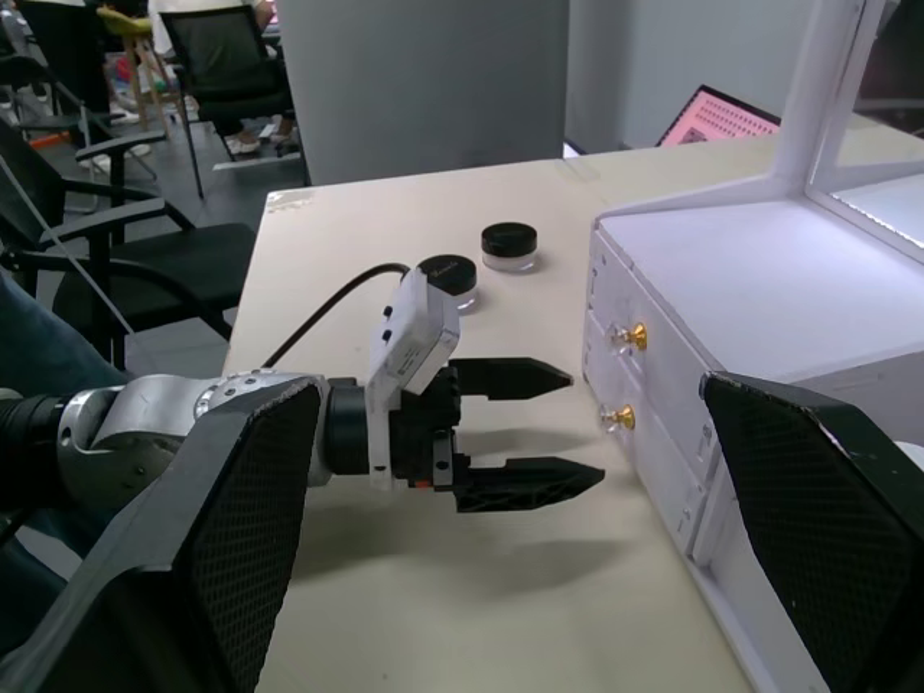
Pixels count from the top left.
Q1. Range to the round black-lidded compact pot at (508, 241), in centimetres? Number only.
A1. 54

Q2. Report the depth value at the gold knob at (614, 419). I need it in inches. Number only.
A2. 13

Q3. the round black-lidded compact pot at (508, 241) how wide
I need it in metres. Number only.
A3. 0.05

